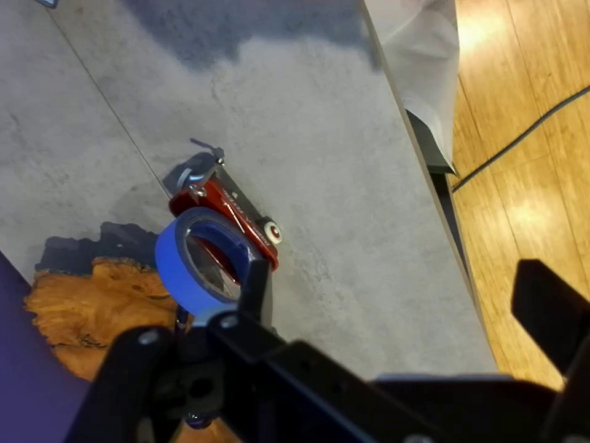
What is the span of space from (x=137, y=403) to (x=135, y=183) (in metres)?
0.364

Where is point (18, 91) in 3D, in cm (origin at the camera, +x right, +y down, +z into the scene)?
(-24.1, -11.4, 40.2)

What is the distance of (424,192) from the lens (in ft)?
1.218

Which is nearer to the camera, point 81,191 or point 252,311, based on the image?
point 252,311

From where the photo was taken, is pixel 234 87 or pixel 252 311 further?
pixel 234 87

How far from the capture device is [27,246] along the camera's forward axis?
0.489 metres

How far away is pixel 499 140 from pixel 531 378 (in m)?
0.801

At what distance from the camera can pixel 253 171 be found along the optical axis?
39.4 cm

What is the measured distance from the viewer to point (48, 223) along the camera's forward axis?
46.9 centimetres

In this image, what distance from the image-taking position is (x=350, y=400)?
81 millimetres

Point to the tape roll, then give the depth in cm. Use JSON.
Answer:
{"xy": [173, 264], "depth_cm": 32.1}

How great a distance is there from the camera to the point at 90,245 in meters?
0.472

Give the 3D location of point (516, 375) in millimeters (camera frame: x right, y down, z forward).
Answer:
(699, 486, 1400)

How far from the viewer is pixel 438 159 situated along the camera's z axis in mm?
694

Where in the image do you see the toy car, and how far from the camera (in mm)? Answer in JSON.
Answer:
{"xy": [235, 211], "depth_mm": 384}

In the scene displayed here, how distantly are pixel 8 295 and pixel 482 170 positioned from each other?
1.014 metres

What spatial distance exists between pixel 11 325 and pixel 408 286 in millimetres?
416

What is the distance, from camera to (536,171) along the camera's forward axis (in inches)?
42.84

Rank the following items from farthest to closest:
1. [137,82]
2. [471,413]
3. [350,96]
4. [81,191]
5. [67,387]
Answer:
[67,387] → [81,191] → [137,82] → [350,96] → [471,413]
